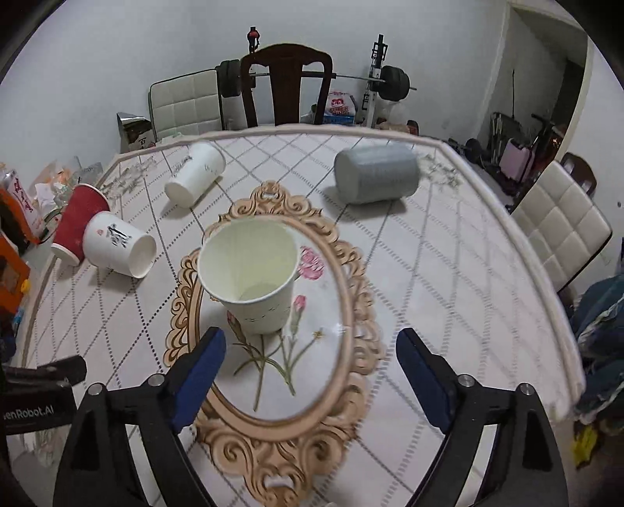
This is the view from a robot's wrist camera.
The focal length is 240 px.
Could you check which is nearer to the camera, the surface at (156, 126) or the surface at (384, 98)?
The surface at (156, 126)

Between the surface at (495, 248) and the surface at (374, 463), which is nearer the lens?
The surface at (374, 463)

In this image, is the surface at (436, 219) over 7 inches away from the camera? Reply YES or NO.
YES

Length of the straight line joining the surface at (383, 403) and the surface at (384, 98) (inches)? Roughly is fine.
83 inches

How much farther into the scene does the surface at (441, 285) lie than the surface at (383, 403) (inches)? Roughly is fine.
3 inches

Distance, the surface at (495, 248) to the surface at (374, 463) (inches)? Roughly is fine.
14 inches

